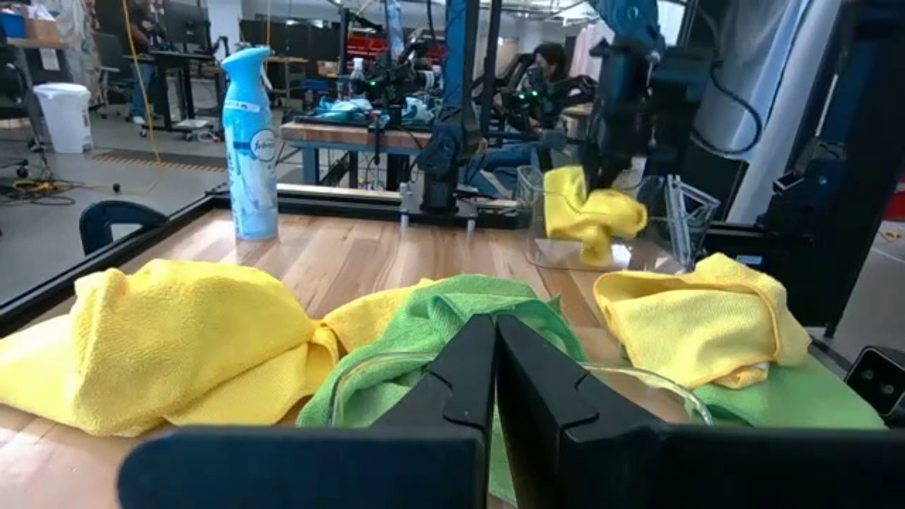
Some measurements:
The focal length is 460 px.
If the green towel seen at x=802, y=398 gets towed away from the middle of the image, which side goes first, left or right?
right
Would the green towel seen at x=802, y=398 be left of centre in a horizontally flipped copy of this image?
yes
